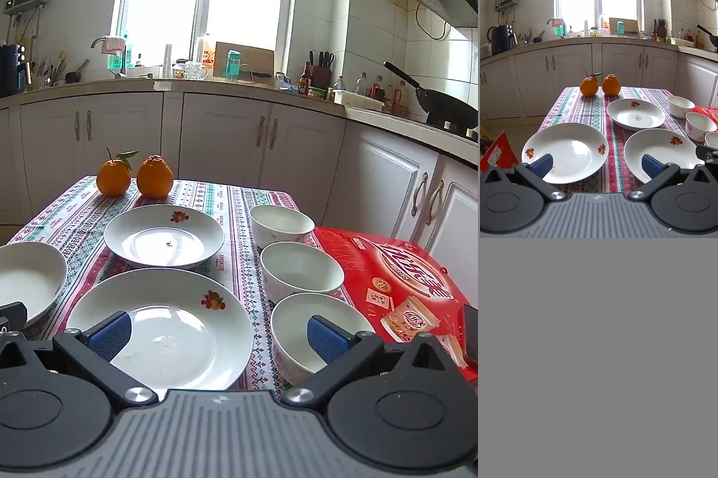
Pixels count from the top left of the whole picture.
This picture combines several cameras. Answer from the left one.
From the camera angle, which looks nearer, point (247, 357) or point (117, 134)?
point (247, 357)

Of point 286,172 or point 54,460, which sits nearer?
point 54,460

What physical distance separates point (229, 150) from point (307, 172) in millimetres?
391

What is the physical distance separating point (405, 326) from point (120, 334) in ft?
1.318

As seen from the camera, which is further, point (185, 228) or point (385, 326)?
point (185, 228)

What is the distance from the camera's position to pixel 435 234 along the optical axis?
64.8 cm

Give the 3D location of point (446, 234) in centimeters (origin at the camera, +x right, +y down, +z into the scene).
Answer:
(58.2, -2.2, 60.1)

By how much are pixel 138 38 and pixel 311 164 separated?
1.301 metres

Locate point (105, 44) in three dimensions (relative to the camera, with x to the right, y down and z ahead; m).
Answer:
(-0.678, -1.043, 1.050)

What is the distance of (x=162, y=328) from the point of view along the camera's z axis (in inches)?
10.63

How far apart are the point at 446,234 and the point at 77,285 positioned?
0.849 metres

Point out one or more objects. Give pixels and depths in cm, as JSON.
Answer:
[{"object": "red box", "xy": [409, 290], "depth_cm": 43.0}]

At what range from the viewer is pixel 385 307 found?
0.381 meters

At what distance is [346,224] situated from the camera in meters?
1.171

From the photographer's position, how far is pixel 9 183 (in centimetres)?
105.9

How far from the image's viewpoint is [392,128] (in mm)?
771

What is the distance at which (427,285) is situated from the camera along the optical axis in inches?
17.70

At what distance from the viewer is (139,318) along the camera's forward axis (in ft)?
0.907
